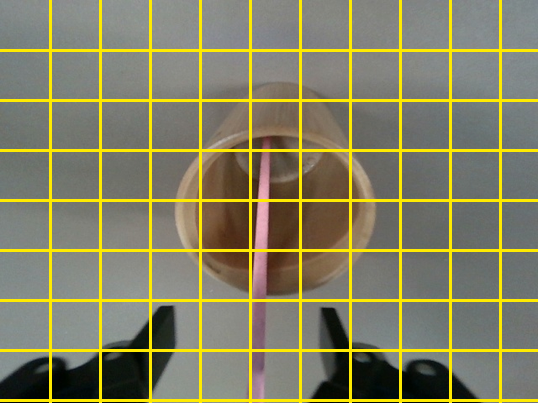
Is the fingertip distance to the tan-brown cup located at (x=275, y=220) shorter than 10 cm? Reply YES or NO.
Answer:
YES
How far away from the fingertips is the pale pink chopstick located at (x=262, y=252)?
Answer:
It measures 3.7 cm.
